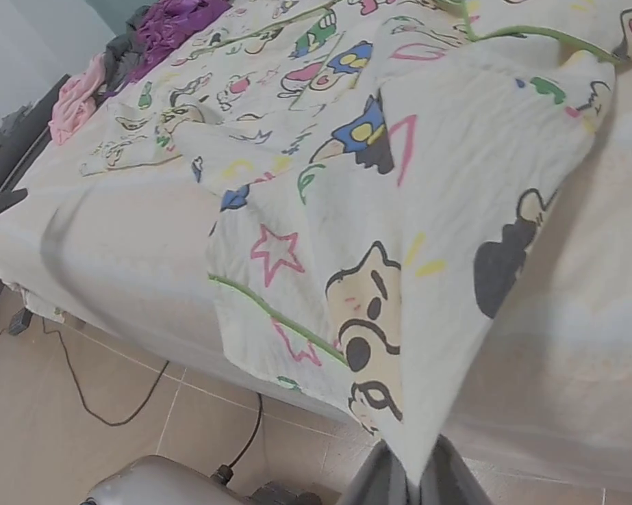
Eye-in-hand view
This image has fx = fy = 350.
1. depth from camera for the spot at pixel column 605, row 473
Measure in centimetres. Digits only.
14.0
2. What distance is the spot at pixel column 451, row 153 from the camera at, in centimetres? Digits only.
8.8
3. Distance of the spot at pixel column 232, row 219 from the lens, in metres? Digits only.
0.149
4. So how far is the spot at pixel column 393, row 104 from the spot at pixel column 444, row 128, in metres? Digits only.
0.021
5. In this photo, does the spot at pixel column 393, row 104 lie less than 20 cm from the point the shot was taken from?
Yes
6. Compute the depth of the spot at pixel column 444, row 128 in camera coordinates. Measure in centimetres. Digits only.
9.1
